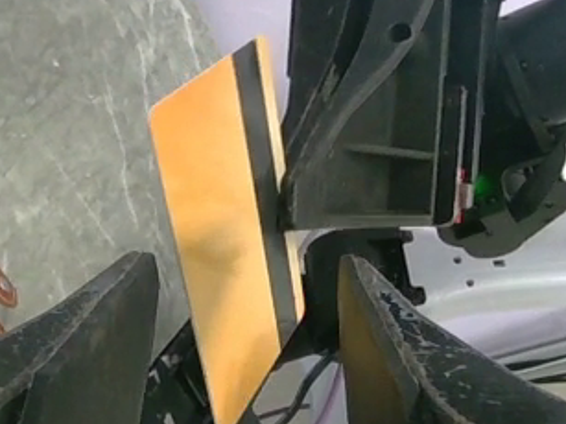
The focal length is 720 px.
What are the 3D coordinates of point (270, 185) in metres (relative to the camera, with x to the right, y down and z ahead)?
(-0.003, -0.007, 0.185)

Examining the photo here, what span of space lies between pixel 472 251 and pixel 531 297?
0.485ft

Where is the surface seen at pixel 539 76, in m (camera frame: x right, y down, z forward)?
(0.109, -0.058, 0.305)

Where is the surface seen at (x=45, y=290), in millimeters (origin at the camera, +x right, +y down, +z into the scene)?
(-144, 47, 437)

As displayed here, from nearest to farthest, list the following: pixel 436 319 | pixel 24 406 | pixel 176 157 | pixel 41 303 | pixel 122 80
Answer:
pixel 24 406 → pixel 176 157 → pixel 41 303 → pixel 436 319 → pixel 122 80

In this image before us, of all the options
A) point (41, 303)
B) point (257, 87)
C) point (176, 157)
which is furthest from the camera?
point (41, 303)

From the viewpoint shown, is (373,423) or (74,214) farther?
(74,214)

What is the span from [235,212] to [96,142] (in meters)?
0.381

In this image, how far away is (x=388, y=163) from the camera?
0.790ft

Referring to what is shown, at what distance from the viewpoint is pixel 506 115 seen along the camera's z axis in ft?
1.061

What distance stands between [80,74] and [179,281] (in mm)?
174

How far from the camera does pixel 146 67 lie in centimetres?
62.2

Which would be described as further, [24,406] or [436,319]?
[436,319]

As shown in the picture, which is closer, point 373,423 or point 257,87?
point 373,423

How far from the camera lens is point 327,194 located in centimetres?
20.4

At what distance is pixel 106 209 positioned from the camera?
0.511 m

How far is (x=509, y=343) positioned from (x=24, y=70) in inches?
23.80

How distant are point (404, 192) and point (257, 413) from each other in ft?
1.202

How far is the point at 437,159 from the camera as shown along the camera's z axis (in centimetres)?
24.7

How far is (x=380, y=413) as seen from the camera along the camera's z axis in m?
0.095

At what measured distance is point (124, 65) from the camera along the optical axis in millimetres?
593

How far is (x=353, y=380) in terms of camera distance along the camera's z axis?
12.6 cm

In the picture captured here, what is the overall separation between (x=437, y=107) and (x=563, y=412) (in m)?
0.180
